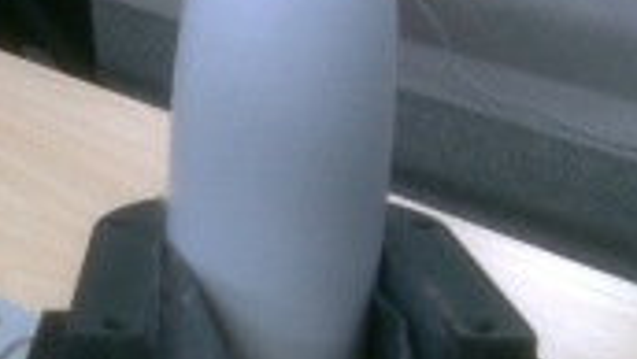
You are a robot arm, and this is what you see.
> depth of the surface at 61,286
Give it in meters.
The depth is 0.402 m.
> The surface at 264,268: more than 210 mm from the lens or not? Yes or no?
No.
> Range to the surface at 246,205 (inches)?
The surface at 246,205 sits about 3.3 in away.
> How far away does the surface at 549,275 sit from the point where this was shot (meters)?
Around 0.433 m.
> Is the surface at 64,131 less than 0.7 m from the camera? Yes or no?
Yes.
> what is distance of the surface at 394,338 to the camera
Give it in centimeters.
Roughly 8.8 cm.
